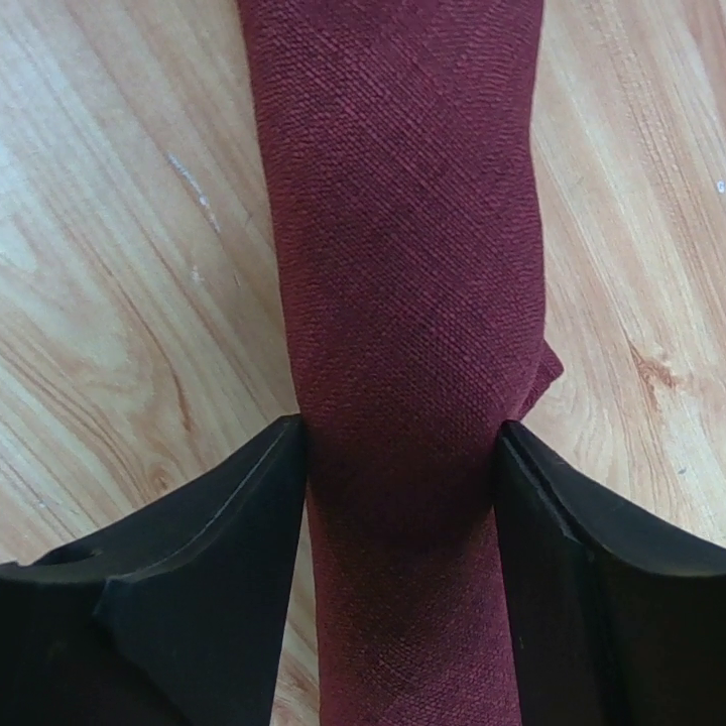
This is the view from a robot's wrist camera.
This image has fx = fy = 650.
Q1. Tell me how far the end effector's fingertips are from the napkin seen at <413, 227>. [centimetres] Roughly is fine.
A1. ~5 cm.

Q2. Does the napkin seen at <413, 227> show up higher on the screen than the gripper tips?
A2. Yes.

